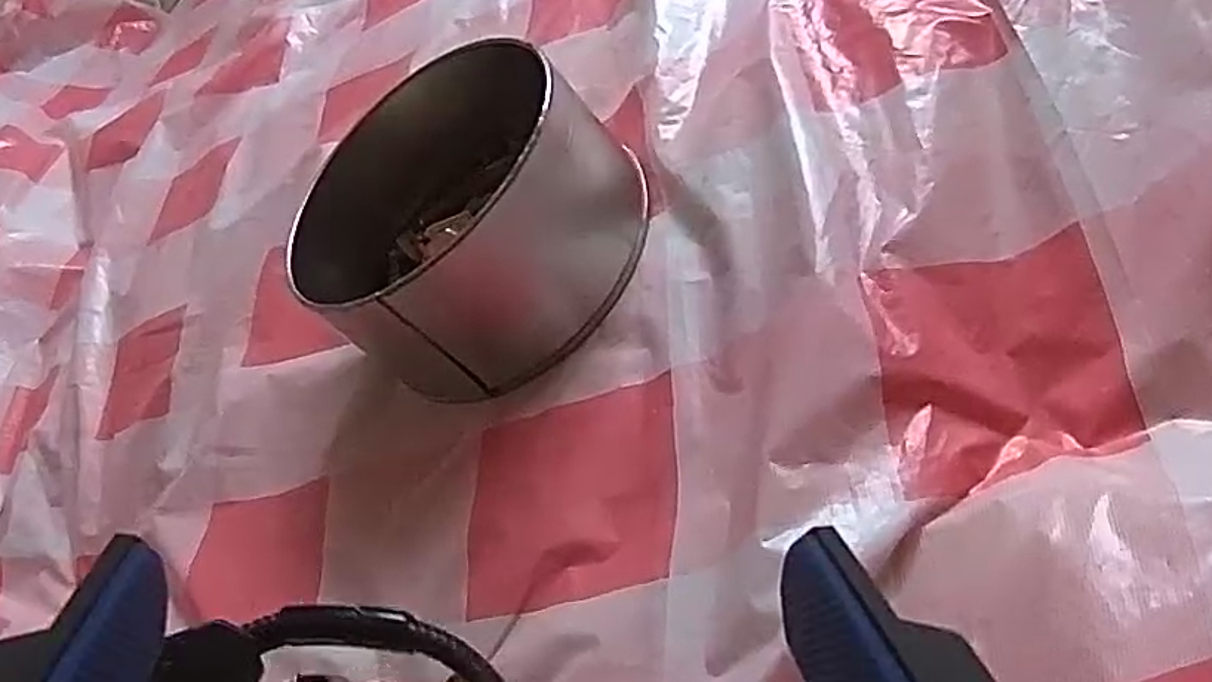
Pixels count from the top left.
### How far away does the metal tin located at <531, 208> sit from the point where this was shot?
It's 8.9in away.

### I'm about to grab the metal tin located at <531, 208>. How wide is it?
Best guess: 3.5in.

